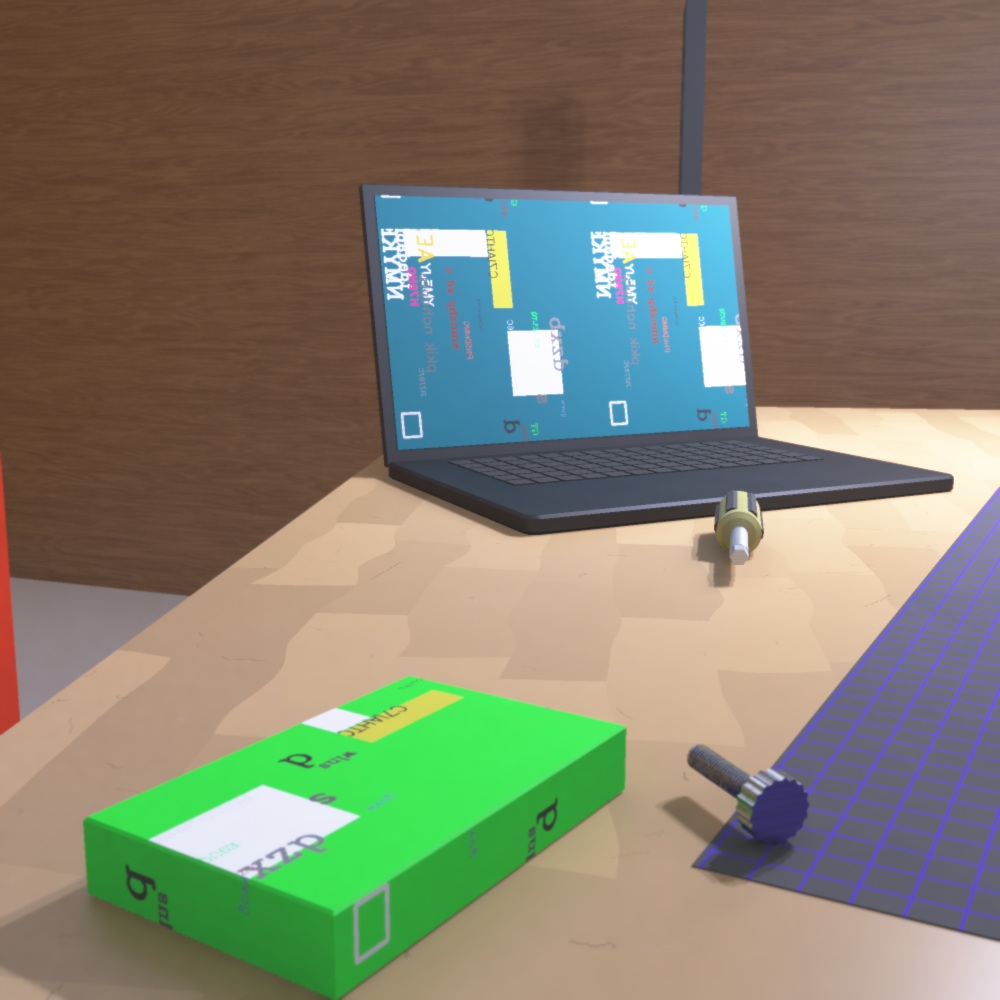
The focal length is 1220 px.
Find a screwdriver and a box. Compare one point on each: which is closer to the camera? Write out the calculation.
Screwdriver: at (738, 525), depth: about 66.0 cm
Box: at (354, 827), depth: about 29.6 cm
Comparison: 29.6 < 66.0
Answer: box
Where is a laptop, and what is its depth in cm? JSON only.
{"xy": [580, 361], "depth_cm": 98.8}
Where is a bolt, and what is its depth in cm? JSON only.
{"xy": [758, 796], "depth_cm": 32.6}
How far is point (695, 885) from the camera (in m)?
0.311
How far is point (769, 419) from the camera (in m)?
1.279
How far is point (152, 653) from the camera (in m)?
0.498
